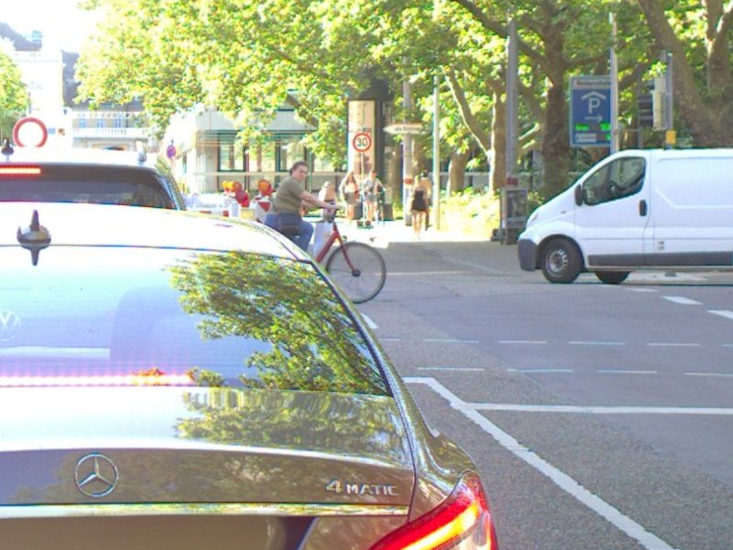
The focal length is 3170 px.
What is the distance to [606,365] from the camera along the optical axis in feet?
84.0

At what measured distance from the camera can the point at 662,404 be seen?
21.7 meters

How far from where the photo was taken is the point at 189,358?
675 cm

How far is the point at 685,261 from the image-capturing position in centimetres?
4456

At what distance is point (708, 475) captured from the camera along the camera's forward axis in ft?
54.5

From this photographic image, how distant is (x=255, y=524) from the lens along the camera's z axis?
577cm

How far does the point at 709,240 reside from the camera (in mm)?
44343

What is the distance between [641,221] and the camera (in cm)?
4483
